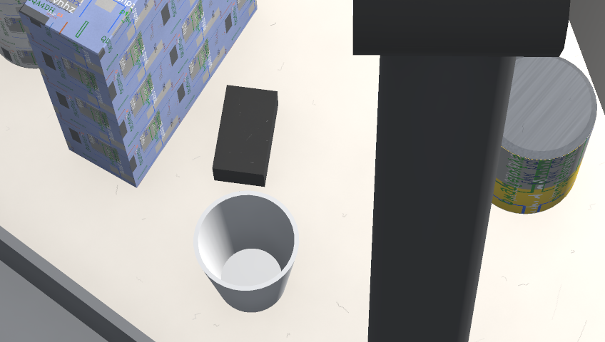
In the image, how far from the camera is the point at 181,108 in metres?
1.270

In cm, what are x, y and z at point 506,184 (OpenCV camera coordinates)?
(13.4, 0.9, 121.2)

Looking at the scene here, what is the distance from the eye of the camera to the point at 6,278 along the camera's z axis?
124.5 cm

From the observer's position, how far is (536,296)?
1.237m

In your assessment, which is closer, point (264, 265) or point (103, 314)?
point (103, 314)

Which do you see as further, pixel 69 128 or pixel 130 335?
pixel 69 128

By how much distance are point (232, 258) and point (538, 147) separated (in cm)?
22.7

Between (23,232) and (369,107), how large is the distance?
0.255 metres

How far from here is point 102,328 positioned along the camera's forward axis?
1198mm

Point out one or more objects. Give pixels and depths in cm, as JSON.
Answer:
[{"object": "cup", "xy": [247, 249], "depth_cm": 124.8}, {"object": "can", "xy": [544, 134], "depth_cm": 116.0}]

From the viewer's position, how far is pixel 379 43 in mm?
647

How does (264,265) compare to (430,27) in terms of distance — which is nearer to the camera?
(430,27)

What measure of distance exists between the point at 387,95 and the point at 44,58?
449 mm

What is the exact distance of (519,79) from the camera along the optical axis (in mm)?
1174

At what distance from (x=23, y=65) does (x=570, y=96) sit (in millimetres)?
388

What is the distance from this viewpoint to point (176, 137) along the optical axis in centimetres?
128.2

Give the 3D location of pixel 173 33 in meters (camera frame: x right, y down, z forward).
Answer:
(-0.082, -0.087, 1.169)

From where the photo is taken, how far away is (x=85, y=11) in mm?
1075
